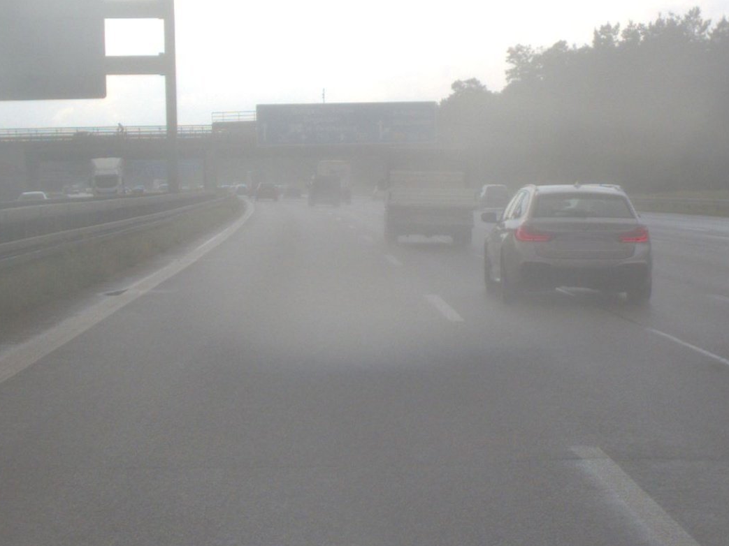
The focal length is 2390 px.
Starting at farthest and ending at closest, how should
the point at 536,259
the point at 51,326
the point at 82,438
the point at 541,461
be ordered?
the point at 536,259, the point at 51,326, the point at 82,438, the point at 541,461

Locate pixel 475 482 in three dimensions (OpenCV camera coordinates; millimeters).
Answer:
(548, 1025, 11825)

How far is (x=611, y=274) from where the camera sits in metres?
27.6

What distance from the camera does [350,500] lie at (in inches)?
449

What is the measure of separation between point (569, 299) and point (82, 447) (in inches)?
575

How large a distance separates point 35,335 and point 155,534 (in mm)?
13085

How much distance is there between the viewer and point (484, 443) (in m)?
13.8

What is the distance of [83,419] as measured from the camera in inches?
587

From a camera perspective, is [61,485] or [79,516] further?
[61,485]

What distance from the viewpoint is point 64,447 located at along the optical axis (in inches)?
533

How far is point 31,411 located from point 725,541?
21.8 feet

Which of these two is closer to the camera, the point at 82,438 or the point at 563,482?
the point at 563,482

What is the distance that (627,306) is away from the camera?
27535 mm

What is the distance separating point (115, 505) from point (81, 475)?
1127mm

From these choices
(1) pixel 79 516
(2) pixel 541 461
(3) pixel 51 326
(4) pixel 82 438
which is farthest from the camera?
(3) pixel 51 326

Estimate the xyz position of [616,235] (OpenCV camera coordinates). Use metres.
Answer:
(2.90, -0.43, 27.53)

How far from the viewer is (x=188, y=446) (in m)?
13.6

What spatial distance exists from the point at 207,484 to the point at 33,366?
23.4ft

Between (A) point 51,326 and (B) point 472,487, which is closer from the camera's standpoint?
(B) point 472,487

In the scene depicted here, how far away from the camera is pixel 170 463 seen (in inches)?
503

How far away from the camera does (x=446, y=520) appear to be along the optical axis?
10486 mm

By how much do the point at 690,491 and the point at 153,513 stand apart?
104 inches

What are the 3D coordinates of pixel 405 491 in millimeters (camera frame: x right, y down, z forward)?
(198, 1060, 11742)
